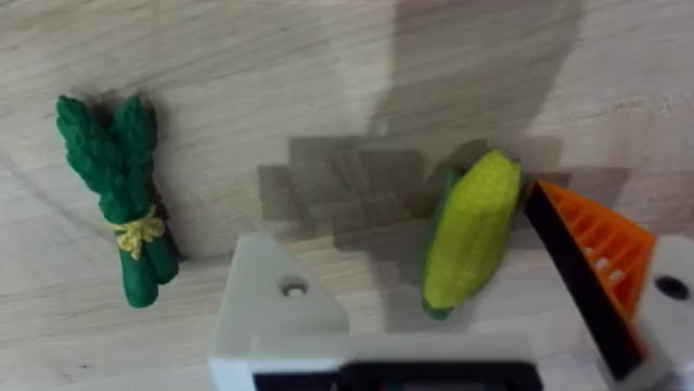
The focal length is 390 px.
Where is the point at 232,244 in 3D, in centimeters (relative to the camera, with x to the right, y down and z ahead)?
(-6.1, 2.5, 21.5)

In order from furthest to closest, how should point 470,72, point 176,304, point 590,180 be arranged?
1. point 176,304
2. point 590,180
3. point 470,72

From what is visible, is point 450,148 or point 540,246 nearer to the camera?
point 450,148

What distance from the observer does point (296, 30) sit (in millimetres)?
165

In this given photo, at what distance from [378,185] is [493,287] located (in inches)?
3.76

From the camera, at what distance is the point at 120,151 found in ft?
0.564

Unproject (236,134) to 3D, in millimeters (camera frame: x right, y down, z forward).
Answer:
(-50, -31, 186)

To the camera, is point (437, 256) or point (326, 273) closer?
point (437, 256)

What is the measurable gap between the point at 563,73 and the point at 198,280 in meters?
0.212

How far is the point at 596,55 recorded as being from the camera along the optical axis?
169 millimetres

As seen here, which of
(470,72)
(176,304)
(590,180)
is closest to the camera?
(470,72)

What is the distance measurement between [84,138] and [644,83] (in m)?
0.240

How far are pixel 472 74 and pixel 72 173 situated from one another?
0.197 meters

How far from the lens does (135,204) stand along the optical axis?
181 mm

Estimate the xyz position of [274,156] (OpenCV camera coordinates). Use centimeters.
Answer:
(-3.4, -2.1, 19.1)

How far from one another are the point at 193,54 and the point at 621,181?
212 mm

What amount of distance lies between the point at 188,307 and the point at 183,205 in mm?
70

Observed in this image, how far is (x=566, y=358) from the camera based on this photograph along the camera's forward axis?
0.842ft

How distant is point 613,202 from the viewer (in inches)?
7.97

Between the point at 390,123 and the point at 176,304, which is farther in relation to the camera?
the point at 176,304

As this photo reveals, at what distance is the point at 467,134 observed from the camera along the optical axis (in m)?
0.185

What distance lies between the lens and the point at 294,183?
0.648 ft

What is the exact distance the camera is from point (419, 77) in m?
0.173
